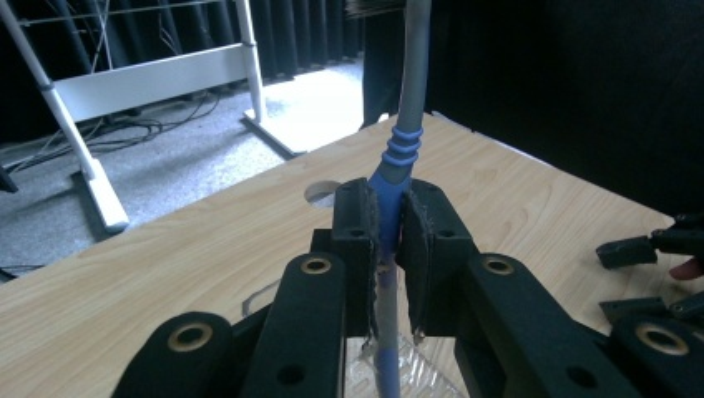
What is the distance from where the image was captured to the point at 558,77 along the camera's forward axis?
1115 mm

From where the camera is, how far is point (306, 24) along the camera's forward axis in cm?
216.5

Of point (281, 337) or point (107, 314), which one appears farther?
point (107, 314)

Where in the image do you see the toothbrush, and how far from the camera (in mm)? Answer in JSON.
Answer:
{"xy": [404, 141], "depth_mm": 92}

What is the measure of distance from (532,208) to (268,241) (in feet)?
0.926

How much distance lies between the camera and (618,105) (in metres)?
1.029

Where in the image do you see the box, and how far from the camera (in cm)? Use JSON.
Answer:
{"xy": [420, 375], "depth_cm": 24.6}

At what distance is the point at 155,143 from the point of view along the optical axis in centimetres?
158.9

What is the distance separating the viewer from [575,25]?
1030mm

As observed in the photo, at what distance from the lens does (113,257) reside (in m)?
0.327

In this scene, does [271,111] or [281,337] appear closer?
[281,337]

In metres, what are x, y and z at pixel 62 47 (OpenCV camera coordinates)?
(-1.150, -0.606, 1.424)

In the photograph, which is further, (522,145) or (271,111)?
(271,111)

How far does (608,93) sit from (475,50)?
45.0 cm

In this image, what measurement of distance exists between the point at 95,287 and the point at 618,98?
50.17 inches

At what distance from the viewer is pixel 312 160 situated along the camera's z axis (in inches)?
18.12

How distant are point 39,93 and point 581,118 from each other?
81.60 inches

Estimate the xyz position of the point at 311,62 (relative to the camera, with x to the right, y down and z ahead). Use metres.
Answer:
(-0.253, -0.888, 2.334)

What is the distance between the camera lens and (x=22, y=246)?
1.125 meters
